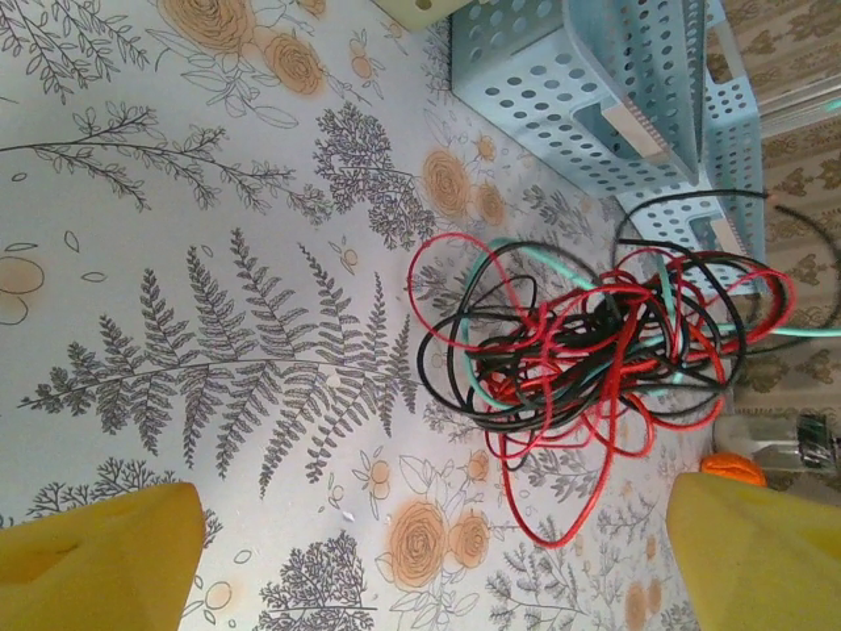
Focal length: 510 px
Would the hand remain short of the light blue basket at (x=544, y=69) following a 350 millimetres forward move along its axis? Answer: No.
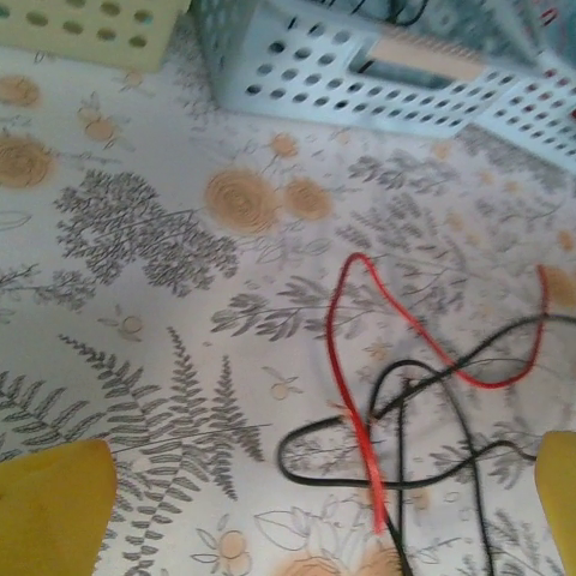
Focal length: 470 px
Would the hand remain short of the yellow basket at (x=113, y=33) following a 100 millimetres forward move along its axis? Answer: Yes.
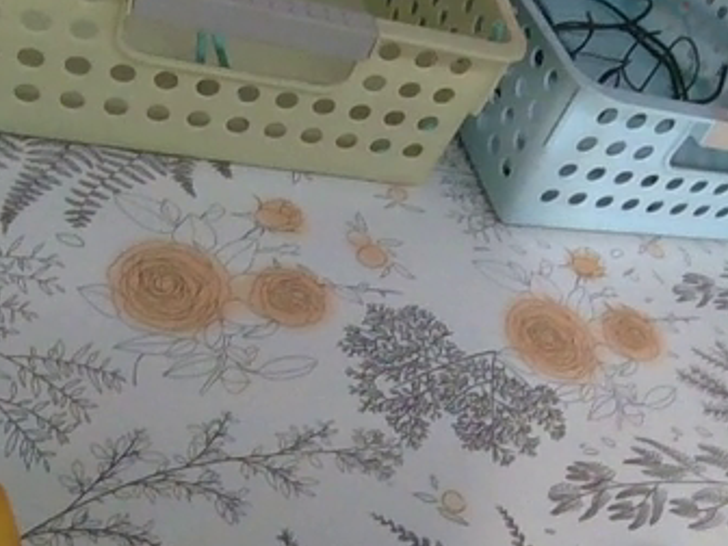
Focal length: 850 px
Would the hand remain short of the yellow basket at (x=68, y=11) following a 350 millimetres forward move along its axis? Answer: No.
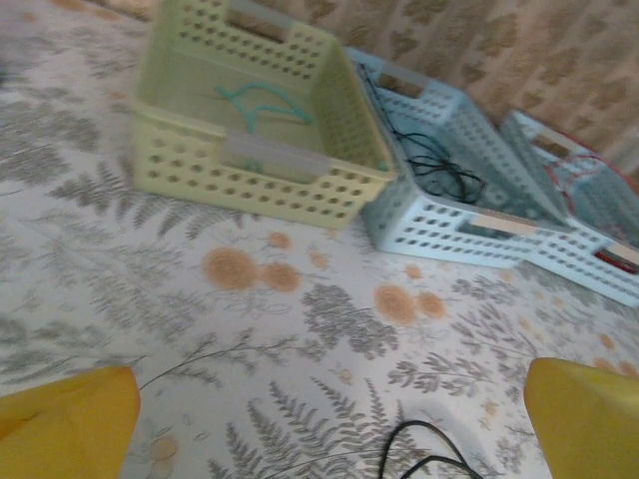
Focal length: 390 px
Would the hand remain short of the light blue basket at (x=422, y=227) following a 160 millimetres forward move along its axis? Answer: Yes.
